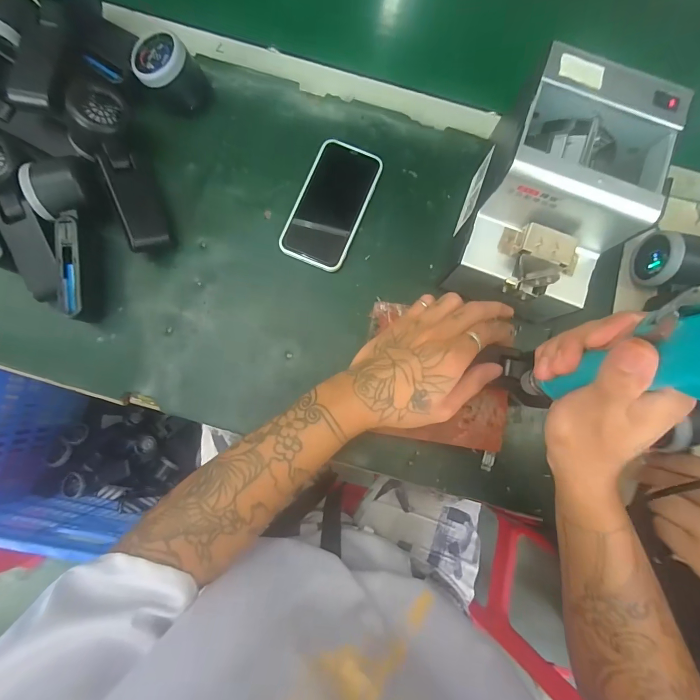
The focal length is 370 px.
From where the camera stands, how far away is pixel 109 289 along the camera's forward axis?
40.0 centimetres

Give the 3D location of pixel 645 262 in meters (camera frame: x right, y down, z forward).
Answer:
(0.329, -0.098, 0.416)

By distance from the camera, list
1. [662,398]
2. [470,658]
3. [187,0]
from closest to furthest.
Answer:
[662,398], [470,658], [187,0]

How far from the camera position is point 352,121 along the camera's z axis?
43.9 centimetres

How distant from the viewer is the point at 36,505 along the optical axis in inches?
32.75

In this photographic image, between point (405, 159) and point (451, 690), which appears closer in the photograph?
point (451, 690)

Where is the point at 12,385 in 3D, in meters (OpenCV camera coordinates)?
(-0.679, 0.072, 0.752)

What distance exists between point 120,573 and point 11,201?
0.376 metres

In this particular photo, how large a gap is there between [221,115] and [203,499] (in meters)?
0.415

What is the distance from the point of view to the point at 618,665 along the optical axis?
0.280m

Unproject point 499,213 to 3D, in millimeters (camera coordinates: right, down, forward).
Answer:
(140, -127, 348)

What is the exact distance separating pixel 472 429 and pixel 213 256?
33.1cm

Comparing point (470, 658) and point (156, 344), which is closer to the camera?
point (470, 658)

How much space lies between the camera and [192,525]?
0.965 feet

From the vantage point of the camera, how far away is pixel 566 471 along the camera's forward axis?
0.898 feet

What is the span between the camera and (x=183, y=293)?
0.408 metres

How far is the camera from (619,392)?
20.7 cm

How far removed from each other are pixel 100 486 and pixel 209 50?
94.5cm

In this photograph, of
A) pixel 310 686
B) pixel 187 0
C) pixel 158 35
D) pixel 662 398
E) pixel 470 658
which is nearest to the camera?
pixel 662 398

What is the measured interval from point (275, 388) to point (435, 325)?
7.06 inches

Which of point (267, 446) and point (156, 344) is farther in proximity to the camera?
point (156, 344)

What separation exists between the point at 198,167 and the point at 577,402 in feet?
1.431

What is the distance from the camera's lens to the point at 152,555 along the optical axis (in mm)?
285
